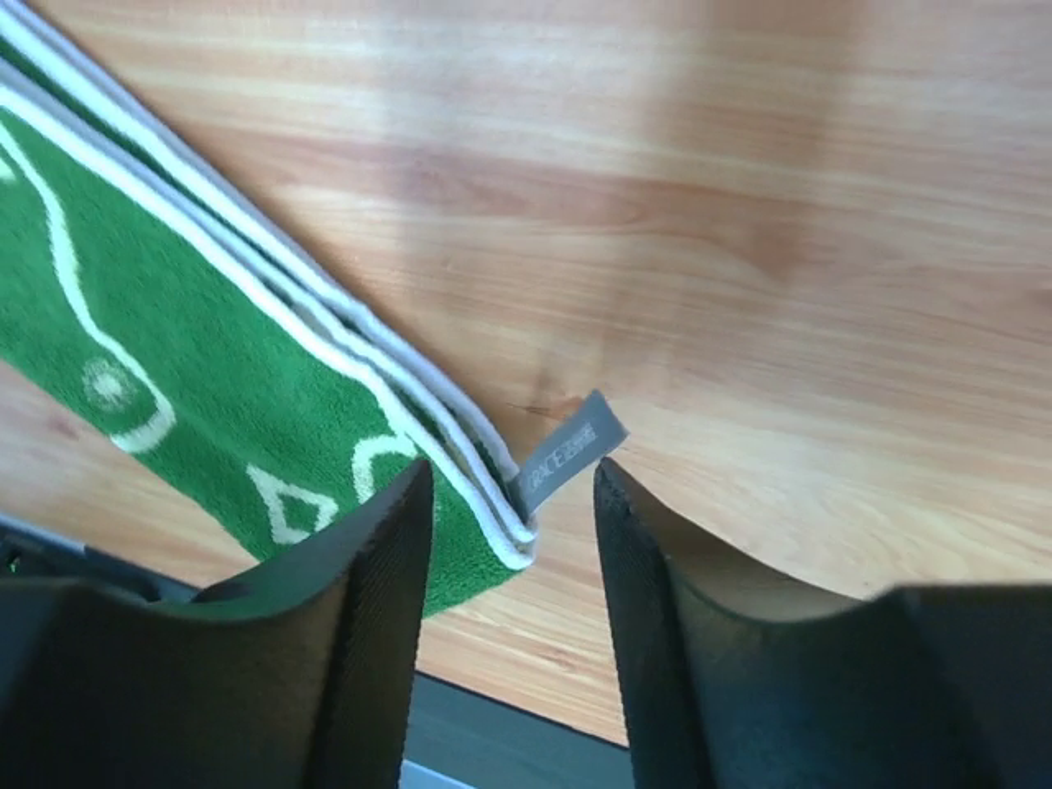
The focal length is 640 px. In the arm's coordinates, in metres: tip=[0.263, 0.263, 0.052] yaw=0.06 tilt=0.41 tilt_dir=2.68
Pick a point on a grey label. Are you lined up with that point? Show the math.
Grey label: pixel (594, 431)
Where the gripper would land: (564, 383)
Offset right in the image ≈ 0.013 m
Offset up in the image ≈ -0.006 m
Image right, in the arm's axes = (cos(yaw), sin(yaw)) = (cos(0.06), sin(0.06)) = (0.998, 0.060)
Image up, in the arm's axes = (-sin(yaw), cos(yaw)) = (-0.060, 0.998)
Move = offset right × image right + offset up × image up = 0.013 × (0.998, 0.060) + (-0.006) × (-0.060, 0.998) = (0.013, -0.005) m
Target = tip + move = (0.263, 0.263) + (0.013, -0.005) = (0.276, 0.258) m
Length of the move = √(0.013² + (-0.005)²) = 0.014 m
Lined up (within 0.02 m)? 0.014 < 0.02, so yes
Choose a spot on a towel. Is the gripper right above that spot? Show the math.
Towel: pixel (166, 313)
Where the gripper would land: (564, 383)
Offset right in the image ≈ -0.127 m
Offset up in the image ≈ 0.004 m
Image right, in the arm's axes = (cos(yaw), sin(yaw)) = (cos(0.06), sin(0.06)) = (0.998, 0.060)
Image up, in the arm's axes = (-sin(yaw), cos(yaw)) = (-0.060, 0.998)
Move = offset right × image right + offset up × image up = -0.127 × (0.998, 0.060) + 0.004 × (-0.060, 0.998) = (-0.127, -0.004) m
Target = tip + move = (0.263, 0.263) + (-0.127, -0.004) = (0.136, 0.259) m
Length of the move = √((-0.127)² + (-0.004)²) = 0.127 m
Lined up (within 0.02 m)? 0.127 ≥ 0.02, so no
